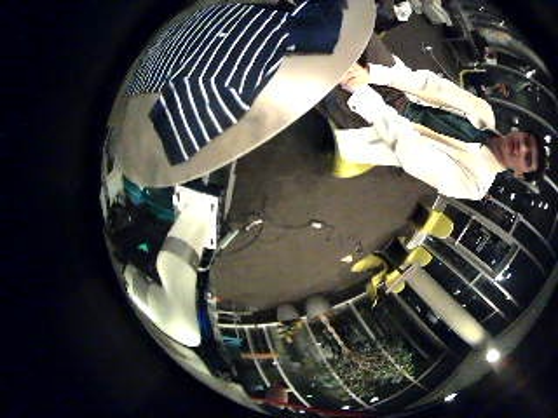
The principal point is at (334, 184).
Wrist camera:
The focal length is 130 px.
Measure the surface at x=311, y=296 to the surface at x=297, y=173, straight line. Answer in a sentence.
A straight line from the surface at x=311, y=296 to the surface at x=297, y=173 would be 2.63 metres long.
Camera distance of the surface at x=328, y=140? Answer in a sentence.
The surface at x=328, y=140 lies at roughly 1.05 metres from the camera.
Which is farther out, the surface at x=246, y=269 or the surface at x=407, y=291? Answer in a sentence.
From the camera's viewpoint, the farther of the surface at x=246, y=269 and the surface at x=407, y=291 is the surface at x=407, y=291.
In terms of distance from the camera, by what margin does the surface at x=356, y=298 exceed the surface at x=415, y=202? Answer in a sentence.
The difference in camera distance, the surface at x=356, y=298 minus the surface at x=415, y=202, is 0.46 metres.
